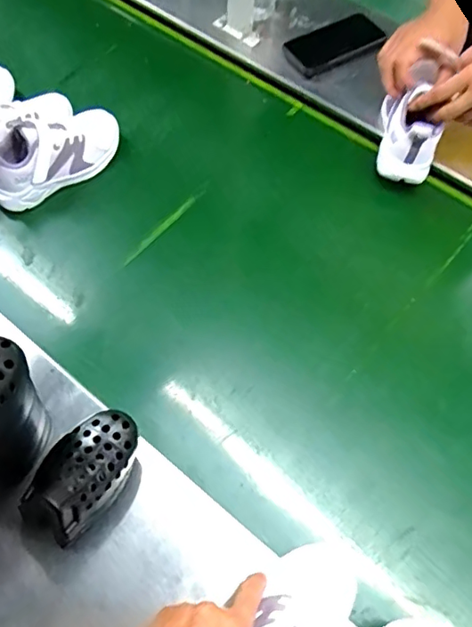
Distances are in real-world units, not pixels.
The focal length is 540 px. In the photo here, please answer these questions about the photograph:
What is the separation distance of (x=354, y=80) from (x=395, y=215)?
0.27 metres

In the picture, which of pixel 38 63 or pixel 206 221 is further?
pixel 38 63

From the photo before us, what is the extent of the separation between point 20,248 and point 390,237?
0.52 meters

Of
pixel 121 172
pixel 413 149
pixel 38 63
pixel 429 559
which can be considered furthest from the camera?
pixel 38 63

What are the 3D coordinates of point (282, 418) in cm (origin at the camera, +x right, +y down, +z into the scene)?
(5.6, 12.6, 64.2)

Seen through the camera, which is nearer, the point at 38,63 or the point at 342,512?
the point at 342,512

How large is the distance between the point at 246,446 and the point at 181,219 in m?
0.34

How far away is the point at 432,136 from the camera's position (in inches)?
27.97

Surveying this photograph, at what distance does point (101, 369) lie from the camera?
2.256 feet

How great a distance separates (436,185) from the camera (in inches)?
31.41

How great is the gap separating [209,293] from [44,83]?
1.552 feet

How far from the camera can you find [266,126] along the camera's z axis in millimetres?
848

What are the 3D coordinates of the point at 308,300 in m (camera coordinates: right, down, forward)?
(0.094, -0.017, 0.700)

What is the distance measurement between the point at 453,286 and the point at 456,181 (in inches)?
6.96

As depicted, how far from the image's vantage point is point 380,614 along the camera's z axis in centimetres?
54.8

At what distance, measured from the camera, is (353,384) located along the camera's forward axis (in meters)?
0.66

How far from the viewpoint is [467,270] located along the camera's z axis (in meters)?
0.74

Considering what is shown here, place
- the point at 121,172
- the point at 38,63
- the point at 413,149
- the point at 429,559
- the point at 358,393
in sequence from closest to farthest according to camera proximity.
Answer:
the point at 429,559, the point at 358,393, the point at 413,149, the point at 121,172, the point at 38,63

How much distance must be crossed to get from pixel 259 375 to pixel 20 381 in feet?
0.98

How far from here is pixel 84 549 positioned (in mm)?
544

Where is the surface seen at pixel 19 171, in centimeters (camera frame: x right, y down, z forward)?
(-29.4, -19.3, 71.8)

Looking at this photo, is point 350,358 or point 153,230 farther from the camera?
point 153,230

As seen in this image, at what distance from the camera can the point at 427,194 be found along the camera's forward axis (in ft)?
2.60
